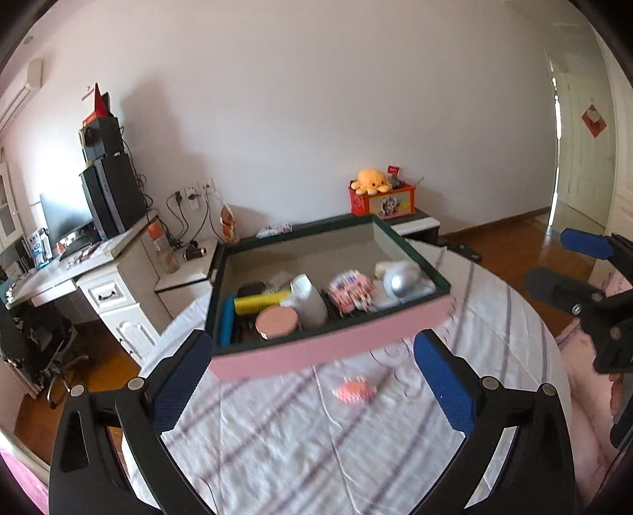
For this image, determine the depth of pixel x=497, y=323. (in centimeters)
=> Approx. 23.2 cm.
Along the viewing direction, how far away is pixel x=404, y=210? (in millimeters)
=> Approx. 1246 mm.
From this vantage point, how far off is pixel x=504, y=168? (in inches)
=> Approx. 58.4 in.
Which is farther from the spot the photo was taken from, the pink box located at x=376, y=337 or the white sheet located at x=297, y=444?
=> The pink box.
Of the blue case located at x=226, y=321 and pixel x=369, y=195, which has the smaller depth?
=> The blue case located at x=226, y=321.
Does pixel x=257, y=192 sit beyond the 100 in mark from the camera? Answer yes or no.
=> No.
